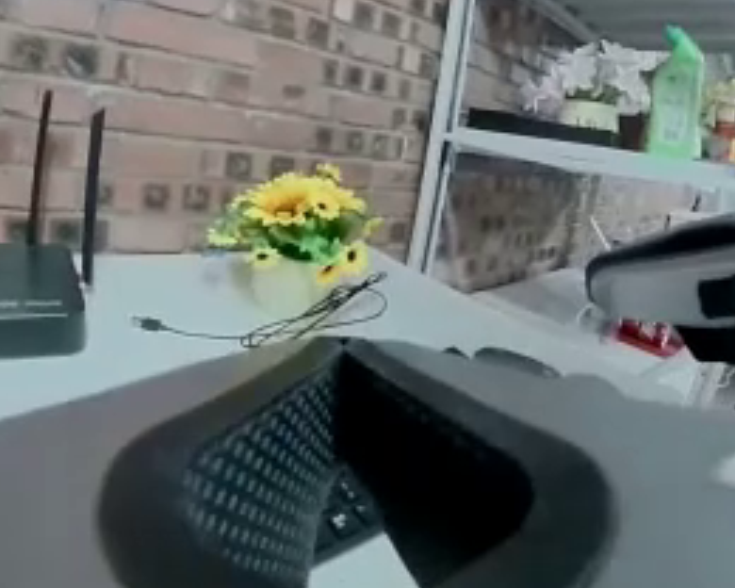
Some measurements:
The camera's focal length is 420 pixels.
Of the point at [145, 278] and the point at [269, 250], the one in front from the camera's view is the point at [269, 250].
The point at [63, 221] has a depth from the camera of 20 inches.
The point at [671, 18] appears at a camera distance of 33 inches.
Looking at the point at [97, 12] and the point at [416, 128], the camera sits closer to the point at [97, 12].
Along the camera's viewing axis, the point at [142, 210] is 23 inches out.
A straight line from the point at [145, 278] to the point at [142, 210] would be 4 inches long.
